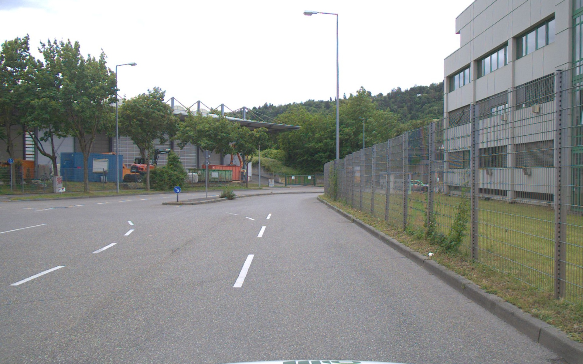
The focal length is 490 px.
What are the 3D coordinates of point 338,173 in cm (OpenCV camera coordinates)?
(258, -29, 2978)

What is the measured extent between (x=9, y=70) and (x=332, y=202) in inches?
1160

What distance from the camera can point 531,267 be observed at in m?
7.56

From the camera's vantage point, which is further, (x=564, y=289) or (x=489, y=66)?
(x=489, y=66)

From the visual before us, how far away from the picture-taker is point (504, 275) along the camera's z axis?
22.0ft

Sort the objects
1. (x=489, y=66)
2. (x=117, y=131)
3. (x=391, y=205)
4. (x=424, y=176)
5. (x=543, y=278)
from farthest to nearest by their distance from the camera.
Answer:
(x=117, y=131)
(x=489, y=66)
(x=391, y=205)
(x=424, y=176)
(x=543, y=278)

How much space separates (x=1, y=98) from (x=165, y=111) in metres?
15.3

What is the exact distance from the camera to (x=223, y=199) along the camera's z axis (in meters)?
33.7

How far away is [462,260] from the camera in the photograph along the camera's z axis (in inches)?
319

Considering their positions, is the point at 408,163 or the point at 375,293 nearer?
the point at 375,293

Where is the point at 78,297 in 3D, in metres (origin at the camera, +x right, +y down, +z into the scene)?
(-2.76, 1.43, 6.21)

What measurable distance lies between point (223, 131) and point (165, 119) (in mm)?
9411

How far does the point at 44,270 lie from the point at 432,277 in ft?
20.3

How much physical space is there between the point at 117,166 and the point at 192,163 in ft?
79.0

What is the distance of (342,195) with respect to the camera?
93.2 ft

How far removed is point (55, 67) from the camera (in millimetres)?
38015

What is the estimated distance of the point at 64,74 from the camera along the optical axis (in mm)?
38839

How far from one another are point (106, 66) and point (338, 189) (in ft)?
83.9

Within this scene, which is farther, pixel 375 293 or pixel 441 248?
pixel 441 248

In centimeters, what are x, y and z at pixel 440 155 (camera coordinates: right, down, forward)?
(293, -46, 997)

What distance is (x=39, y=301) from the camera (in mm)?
5914

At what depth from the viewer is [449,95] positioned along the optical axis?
51.0m

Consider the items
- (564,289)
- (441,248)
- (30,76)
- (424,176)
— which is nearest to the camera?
(564,289)
